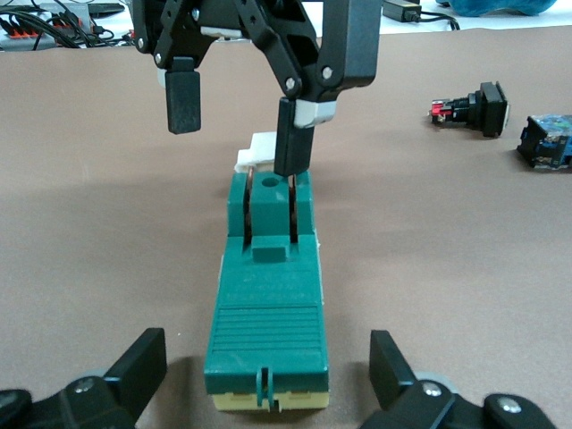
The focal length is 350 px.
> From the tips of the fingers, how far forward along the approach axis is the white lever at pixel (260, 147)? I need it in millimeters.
I'd say 38 mm.
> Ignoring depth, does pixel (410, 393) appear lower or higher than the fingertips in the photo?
In the photo, pixel (410, 393) appears lower than the fingertips.
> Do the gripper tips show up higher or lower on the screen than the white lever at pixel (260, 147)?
In the picture, the gripper tips appear lower than the white lever at pixel (260, 147).
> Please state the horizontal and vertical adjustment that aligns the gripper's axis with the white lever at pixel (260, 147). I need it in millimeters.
It's 6 mm left and 99 mm up in the gripper's frame.
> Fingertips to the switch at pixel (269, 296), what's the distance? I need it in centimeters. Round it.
Looks like 4 cm.
